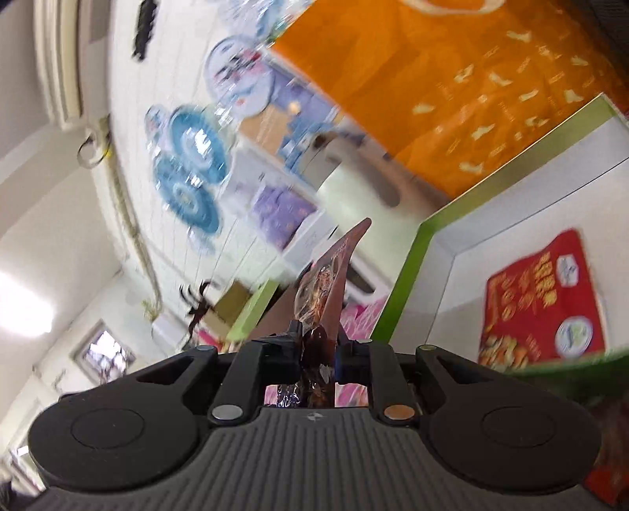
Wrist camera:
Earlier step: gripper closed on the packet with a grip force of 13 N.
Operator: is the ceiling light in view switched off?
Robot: no, it's lit
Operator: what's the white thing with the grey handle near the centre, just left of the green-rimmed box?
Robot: looks like an electric kettle
Operator: Compared with the orange bag seen at x=452, y=87, is the green box seen at x=429, y=252 closer to the camera? True or false?
Robot: False.
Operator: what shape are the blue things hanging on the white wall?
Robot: They're round, like discs.
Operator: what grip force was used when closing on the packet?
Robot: 13 N
